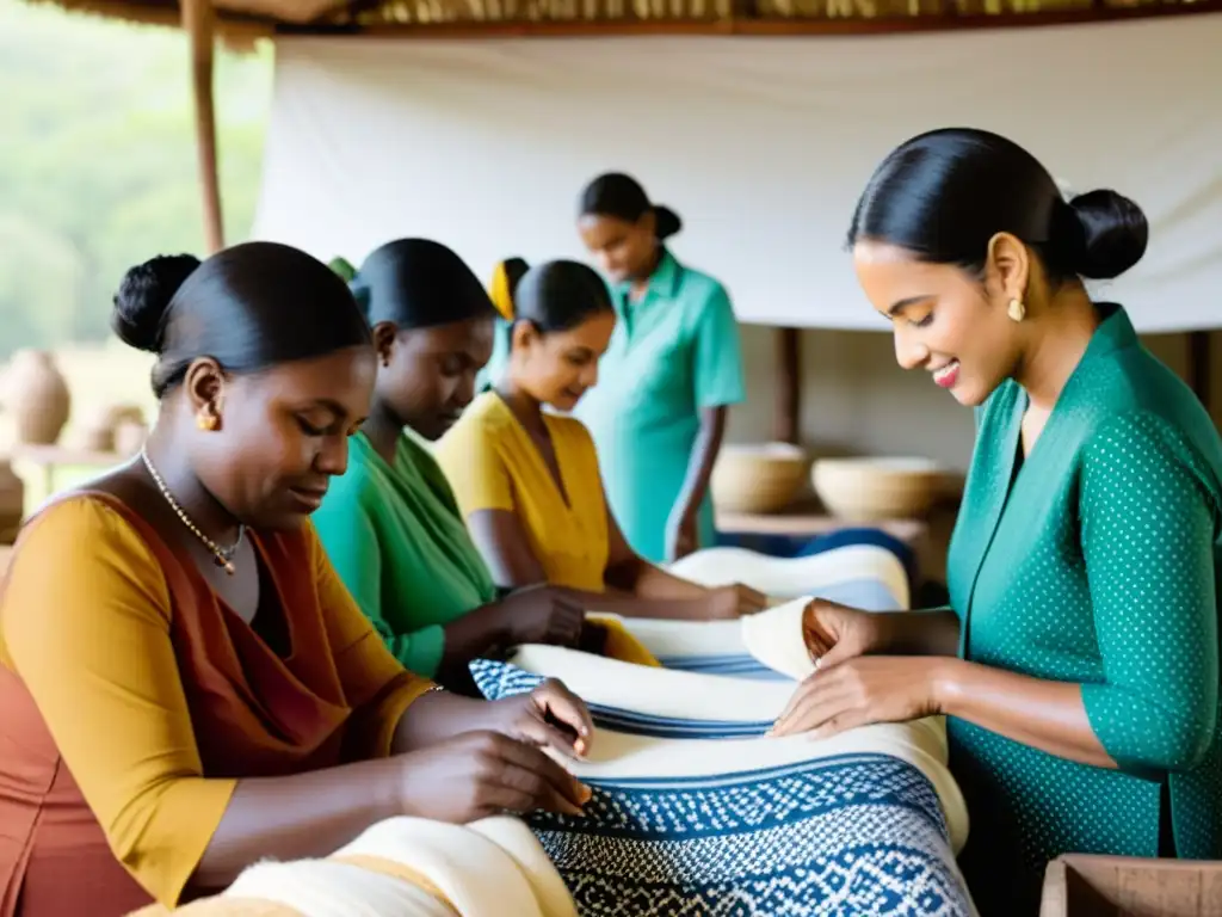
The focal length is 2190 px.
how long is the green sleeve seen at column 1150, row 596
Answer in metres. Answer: 0.34 m
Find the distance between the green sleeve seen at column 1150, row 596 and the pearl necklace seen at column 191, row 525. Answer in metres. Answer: 0.95 m
